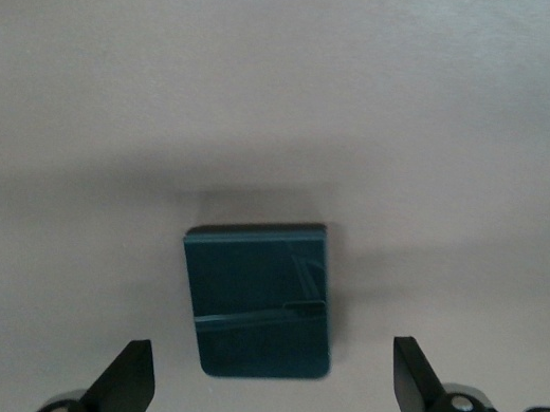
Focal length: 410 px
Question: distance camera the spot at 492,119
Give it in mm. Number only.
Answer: 183

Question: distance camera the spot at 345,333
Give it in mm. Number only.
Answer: 224

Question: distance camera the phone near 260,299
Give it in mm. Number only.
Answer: 207

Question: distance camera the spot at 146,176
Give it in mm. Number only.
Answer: 219

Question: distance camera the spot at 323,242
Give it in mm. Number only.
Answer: 195

